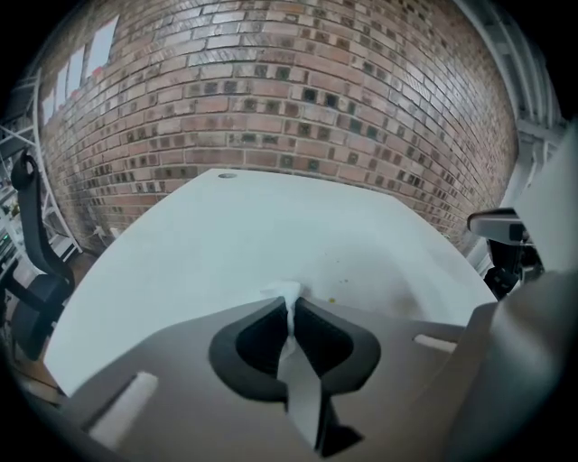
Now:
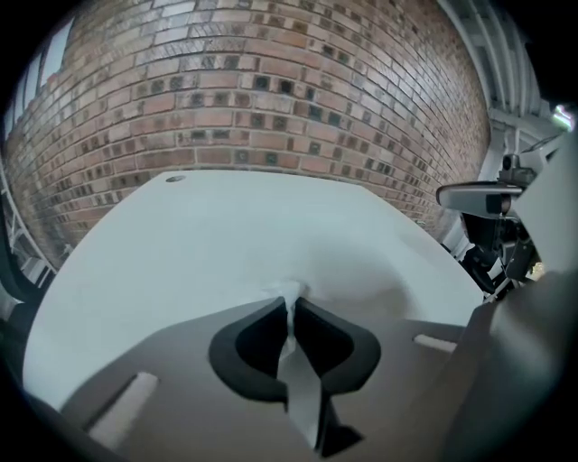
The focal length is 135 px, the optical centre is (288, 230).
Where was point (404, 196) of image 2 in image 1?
[431, 208]
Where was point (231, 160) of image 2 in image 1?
[277, 163]
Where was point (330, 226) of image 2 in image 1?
[373, 228]
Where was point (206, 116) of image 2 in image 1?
[257, 121]
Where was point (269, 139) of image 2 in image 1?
[313, 147]
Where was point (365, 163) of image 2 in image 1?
[397, 175]
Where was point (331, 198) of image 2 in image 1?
[370, 206]
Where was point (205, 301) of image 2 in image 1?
[294, 276]
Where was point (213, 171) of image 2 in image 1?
[261, 173]
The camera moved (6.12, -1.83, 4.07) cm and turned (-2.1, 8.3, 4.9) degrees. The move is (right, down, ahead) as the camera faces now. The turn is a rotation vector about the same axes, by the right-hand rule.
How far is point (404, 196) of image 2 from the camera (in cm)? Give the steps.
In image 1: (431, 208)
Lens distortion: too large to triangulate
Depth ≈ 72.1 cm
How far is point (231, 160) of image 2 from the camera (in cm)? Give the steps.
In image 1: (277, 163)
Lens distortion: too large to triangulate
Depth ≈ 40.5 cm
